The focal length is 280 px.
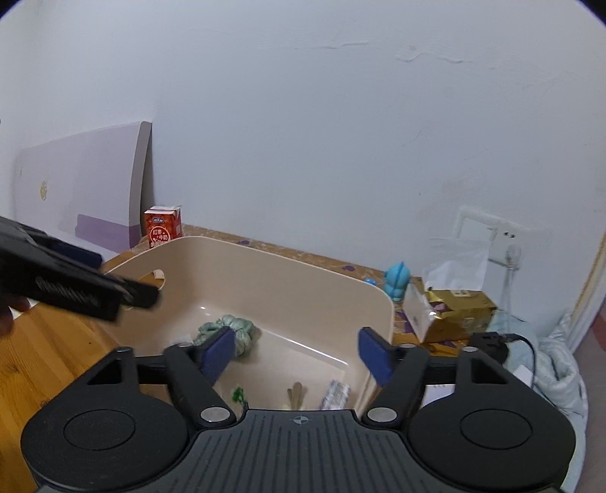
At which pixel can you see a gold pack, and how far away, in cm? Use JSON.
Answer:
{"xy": [451, 313], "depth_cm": 36.1}

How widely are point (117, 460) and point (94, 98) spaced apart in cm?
112.1

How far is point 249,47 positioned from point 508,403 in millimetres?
680

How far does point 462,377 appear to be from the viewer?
0.067 metres

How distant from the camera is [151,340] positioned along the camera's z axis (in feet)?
1.110

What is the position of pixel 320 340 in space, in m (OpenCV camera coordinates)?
(0.028, 0.094, 0.354)

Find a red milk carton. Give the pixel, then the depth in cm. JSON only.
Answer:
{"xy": [163, 228], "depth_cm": 43.3}

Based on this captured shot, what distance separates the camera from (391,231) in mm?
545

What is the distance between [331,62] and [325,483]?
59.4 centimetres

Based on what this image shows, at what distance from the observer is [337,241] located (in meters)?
0.595

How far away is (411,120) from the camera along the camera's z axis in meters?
0.442

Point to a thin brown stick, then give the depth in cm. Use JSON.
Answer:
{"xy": [295, 393], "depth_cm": 29.6}

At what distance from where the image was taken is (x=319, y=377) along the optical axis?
0.321 m

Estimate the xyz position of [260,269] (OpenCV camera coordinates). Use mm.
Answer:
(-49, 3, 354)

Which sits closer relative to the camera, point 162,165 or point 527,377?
point 527,377

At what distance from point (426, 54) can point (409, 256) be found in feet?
1.350

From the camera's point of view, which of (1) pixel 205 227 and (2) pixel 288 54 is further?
(1) pixel 205 227

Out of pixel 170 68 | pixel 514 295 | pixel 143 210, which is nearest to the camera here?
pixel 514 295

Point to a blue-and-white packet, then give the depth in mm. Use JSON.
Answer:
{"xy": [335, 394], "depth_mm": 248}

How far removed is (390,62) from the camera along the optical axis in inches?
15.90

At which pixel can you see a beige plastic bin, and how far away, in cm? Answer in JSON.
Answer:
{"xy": [265, 273], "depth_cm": 35.3}

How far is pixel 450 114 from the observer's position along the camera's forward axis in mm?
409

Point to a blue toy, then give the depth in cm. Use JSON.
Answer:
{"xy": [398, 281], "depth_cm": 46.5}
